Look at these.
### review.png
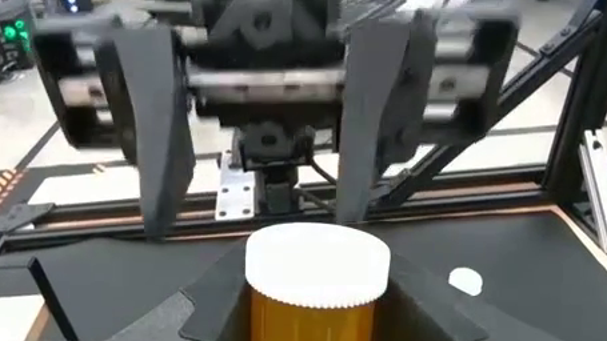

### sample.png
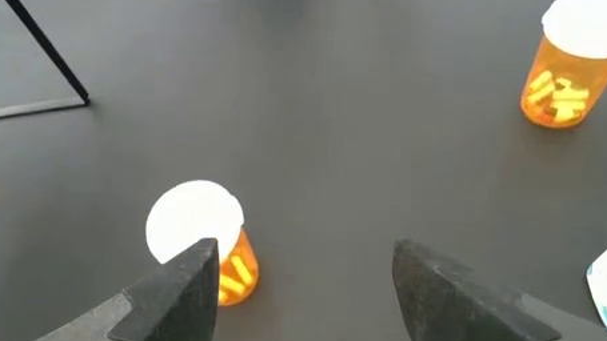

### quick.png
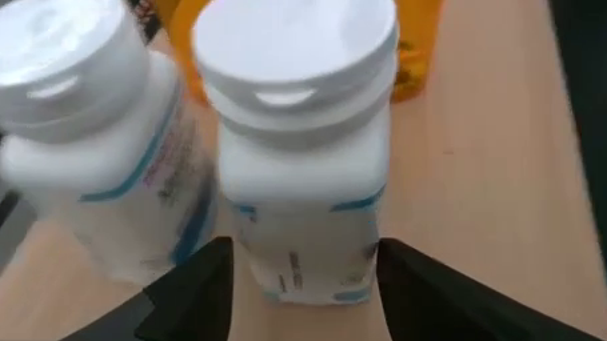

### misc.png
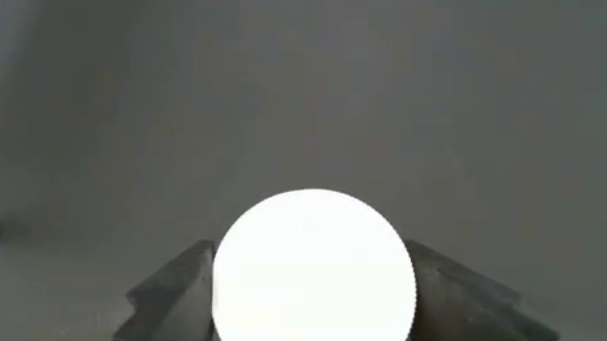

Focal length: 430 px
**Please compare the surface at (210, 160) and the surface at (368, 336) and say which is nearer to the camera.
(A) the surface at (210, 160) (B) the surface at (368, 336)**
B

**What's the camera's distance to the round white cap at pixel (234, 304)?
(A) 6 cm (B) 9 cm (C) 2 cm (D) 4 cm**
B

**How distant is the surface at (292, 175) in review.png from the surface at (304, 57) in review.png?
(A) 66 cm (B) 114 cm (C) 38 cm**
C

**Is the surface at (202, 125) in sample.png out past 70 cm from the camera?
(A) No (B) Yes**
A

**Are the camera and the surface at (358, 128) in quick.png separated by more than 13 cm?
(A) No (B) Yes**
A

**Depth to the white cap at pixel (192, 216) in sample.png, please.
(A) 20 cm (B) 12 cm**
A

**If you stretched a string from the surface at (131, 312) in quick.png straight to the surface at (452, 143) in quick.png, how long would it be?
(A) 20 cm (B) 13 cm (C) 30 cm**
B

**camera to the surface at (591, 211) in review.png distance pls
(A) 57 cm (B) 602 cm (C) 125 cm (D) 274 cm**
A

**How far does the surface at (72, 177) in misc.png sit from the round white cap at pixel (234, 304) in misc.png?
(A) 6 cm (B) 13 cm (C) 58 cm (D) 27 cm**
B

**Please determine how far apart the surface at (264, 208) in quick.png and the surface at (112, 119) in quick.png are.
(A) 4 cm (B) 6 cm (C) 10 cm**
A

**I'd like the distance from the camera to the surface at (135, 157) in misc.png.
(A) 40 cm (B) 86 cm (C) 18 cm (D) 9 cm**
C

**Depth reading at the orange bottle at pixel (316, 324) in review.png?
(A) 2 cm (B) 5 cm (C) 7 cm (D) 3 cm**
C

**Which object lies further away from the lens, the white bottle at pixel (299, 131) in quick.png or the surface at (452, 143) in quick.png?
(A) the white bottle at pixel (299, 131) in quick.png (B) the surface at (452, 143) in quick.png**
B

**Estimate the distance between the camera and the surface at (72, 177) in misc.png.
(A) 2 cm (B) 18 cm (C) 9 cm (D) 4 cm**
B

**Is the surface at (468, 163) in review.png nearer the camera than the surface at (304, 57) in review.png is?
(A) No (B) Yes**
A

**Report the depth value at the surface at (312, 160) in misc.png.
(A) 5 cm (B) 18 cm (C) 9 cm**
B

